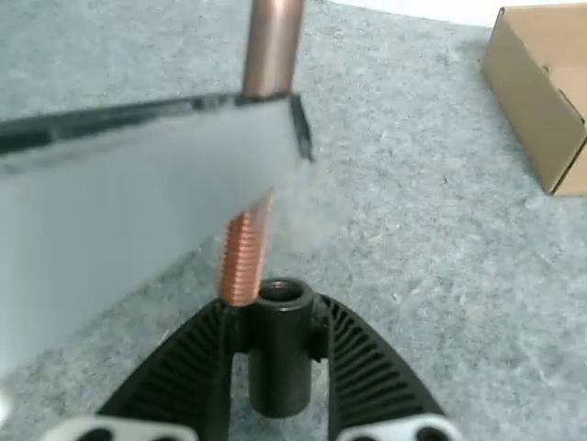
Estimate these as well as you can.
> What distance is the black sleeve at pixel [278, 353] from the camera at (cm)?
11.3 cm
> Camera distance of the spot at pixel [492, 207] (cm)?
25.8 cm
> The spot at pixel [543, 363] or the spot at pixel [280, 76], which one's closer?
the spot at pixel [280, 76]
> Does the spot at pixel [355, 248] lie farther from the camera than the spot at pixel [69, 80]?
no
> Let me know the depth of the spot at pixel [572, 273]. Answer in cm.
22.6 cm
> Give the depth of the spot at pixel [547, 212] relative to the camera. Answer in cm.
25.4 cm
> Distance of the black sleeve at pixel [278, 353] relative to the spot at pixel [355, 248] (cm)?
13.3 cm
